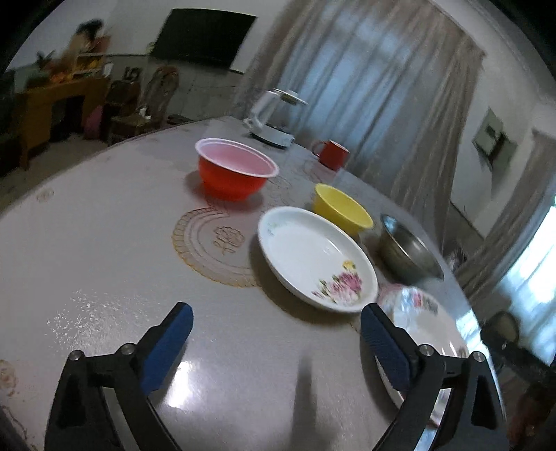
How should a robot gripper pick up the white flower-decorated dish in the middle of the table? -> Gently, by its rim
Estimate, in the real 3D scene, the distance from the rose plate at x=312, y=253 to the surface at x=203, y=96. No need to be exact. -> My estimate is 2084 mm.
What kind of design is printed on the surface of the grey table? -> Round, lacy floral designs
camera to the rose plate at x=312, y=253 distance pls
No need to be exact. -> Somewhere near 258 mm.
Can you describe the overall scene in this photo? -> A black gripper reaches over a smooth grey tabletop holding several pieces of kitchenware in different colours. Long curtains hang along the wall on the right, and wooden furniture stands in the background on the left.
depth from camera for the surface at x=203, y=96
No need to be exact. -> It's about 1607 mm away.
